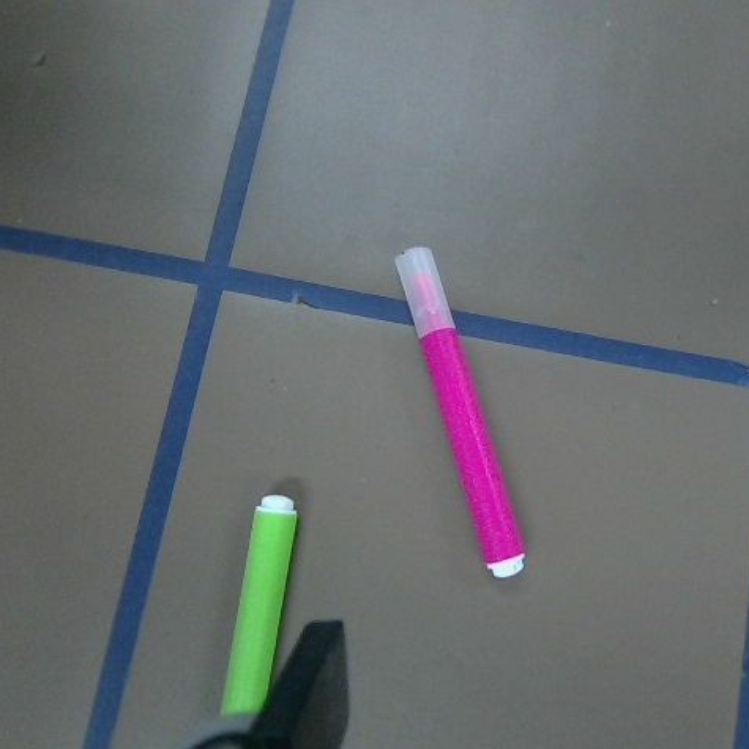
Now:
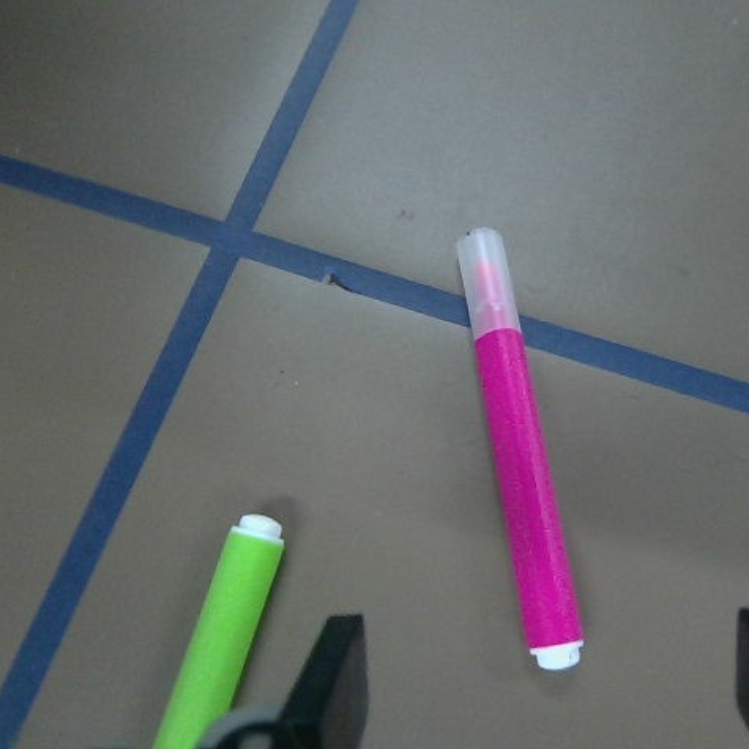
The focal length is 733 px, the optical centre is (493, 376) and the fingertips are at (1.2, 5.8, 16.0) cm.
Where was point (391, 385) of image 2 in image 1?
[359, 381]
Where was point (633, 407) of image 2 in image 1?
[547, 374]
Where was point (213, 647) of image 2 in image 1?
[258, 595]
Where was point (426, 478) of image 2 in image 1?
[396, 449]
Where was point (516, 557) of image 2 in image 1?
[470, 500]
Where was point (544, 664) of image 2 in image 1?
[498, 574]
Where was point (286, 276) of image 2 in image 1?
[262, 302]
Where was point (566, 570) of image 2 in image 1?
[507, 506]
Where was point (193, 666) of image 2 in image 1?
[245, 611]
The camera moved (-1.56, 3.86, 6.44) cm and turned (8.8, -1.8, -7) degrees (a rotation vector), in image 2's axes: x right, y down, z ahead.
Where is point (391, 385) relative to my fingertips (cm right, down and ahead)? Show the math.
Same point in image 1: (359, 381)
Lens distortion: small
Without the rotation = (359, 381) rotated by (-8.8, 1.8, 7) degrees = (375, 479)
Disparity in y = 479 - 385 = 94 px
Pixels from centre = 479 - 376 = 103 px
Depth = (focal length * move down - pixels from centre * move ahead) / disparity = (733 * 3.86 - 103 * 6.44) / 94 = (2829.38 - 663.32) / 94 = 2166.06 / 94 = 23.0 cm
Right of the camera = (x - centre x) * depth / focal length = (391 - 493) * 23.0 / 733 = -3.2 cm
Down from the camera = (y - centre y) * depth / focal length = (385 - 376) * 23.0 / 733 = 0.3 cm
Offset = (right, down, depth) - fingertips = (-3.2, 0.3, 23.0) - (1.2, 5.8, 16.0) = (-4.4, -5.5, 7.0) cm
Between the fingers? no
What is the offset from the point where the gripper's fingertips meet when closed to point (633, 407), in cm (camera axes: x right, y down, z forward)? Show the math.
Same point in image 1: (547, 374)
Lens distortion: small
Without the rotation = (547, 374) rotated by (-8.8, 1.8, 7) degrees = (564, 495)
Disparity in y = 495 - 407 = 88 px
Pixels from centre = 495 - 376 = 119 px
Depth = (focal length * move down - pixels from centre * move ahead) / disparity = (733 * 3.86 - 119 * 6.44) / 88 = (2829.38 - 766.36) / 88 = 2063.02 / 88 = 23.4 cm
Right of the camera = (x - centre x) * depth / focal length = (633 - 493) * 23.4 / 733 = 4.5 cm
Down from the camera = (y - centre y) * depth / focal length = (407 - 376) * 23.4 / 733 = 1.0 cm
Offset = (right, down, depth) - fingertips = (4.5, 1.0, 23.4) - (1.2, 5.8, 16.0) = (3.3, -4.8, 7.4) cm
Between the fingers? no
